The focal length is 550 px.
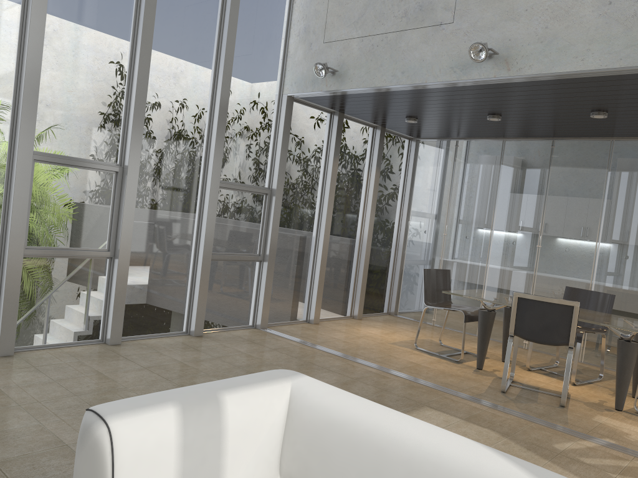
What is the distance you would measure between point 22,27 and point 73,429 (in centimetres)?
305

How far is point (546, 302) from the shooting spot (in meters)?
4.76

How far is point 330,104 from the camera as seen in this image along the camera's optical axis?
21.3 feet

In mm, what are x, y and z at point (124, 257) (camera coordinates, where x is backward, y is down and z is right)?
(-4984, 171, -1751)

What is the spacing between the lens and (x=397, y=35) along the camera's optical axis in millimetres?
5267

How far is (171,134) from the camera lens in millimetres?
5316

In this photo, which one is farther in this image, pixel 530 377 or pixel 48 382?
pixel 530 377

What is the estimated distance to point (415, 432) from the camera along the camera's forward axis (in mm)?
1860

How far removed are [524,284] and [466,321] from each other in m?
1.63

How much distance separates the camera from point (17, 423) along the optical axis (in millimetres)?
3166

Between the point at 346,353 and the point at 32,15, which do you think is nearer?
the point at 32,15

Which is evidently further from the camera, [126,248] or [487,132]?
[487,132]

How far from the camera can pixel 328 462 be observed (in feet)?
6.46

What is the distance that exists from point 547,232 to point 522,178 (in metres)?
0.79

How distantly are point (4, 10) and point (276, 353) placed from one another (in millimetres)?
3655

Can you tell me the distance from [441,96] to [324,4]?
1656 mm

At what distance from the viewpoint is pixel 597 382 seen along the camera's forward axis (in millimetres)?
5765

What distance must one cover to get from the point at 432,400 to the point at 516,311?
1139mm

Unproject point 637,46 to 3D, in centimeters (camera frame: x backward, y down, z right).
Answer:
(-390, -136, 225)

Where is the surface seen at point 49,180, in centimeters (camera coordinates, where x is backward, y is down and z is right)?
(-453, -48, -221)

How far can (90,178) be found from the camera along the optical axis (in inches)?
188

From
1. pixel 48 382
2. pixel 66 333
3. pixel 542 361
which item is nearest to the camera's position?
pixel 48 382

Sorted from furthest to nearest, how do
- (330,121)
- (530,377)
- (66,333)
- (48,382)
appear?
(330,121) > (530,377) > (66,333) > (48,382)
